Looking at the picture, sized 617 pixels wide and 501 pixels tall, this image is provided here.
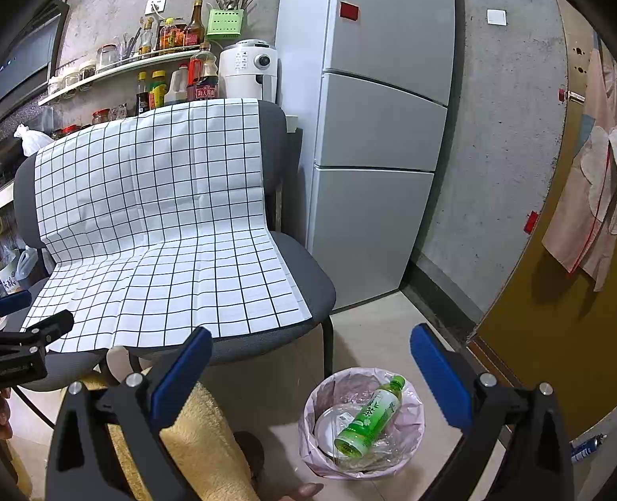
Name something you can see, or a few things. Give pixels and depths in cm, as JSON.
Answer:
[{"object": "lined trash bin", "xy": [414, 442], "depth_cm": 34.7}, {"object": "chair", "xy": [311, 287], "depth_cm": 43.8}, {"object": "green bottle", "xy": [368, 418], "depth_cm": 36.3}]

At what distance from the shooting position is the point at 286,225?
86.4cm

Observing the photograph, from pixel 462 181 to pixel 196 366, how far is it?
995mm

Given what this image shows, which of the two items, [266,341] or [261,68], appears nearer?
[266,341]

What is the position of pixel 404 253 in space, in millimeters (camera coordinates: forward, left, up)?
(979, -406, -8)

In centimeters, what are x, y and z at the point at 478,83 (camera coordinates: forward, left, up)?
(57.0, -61.7, 62.6)

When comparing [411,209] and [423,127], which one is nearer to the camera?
[423,127]

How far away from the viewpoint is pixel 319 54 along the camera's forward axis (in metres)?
0.491

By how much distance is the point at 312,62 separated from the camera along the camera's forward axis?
532 mm

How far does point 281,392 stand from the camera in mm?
686

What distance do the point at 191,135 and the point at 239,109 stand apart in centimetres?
13.5

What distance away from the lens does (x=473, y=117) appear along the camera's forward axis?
0.649m

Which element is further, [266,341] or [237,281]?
[237,281]

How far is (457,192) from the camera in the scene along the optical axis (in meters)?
0.815

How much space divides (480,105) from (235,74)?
87.0 cm

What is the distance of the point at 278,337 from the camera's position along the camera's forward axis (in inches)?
14.04

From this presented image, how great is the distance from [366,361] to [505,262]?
63.0cm

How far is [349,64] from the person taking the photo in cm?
47.4
